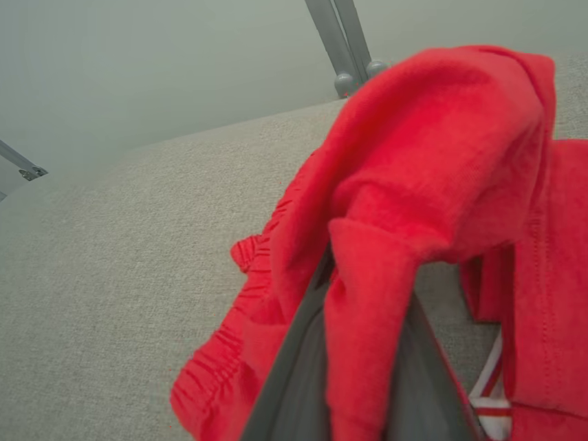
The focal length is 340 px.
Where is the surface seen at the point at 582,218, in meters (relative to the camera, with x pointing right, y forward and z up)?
(0.128, 0.131, 0.001)

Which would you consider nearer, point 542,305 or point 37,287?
point 542,305

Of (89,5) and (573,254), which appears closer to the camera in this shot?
(573,254)

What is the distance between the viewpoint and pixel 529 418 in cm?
12.2

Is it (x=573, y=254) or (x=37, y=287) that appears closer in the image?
(x=573, y=254)

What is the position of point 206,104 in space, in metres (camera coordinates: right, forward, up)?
(-0.174, 0.707, 0.236)

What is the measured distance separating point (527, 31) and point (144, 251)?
59.7 cm

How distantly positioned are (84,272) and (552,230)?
364mm

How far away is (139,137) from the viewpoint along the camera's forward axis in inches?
32.24

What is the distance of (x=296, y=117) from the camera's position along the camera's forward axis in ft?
1.160

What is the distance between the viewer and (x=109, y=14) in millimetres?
589

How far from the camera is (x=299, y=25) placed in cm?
54.0

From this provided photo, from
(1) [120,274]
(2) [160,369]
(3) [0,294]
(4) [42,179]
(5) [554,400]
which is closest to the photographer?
(5) [554,400]

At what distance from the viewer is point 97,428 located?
0.758 feet

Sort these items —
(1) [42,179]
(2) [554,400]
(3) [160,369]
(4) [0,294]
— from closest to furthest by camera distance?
(2) [554,400] → (3) [160,369] → (4) [0,294] → (1) [42,179]

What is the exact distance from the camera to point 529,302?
126 mm

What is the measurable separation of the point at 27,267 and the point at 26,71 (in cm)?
53.7

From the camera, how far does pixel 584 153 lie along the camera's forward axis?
0.142 metres

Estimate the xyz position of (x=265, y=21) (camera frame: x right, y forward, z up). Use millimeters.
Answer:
(-46, 546, 324)

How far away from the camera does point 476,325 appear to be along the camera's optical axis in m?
0.159

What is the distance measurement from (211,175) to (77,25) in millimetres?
498

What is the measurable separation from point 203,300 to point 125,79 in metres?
0.615

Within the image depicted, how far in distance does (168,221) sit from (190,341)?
12.6 centimetres
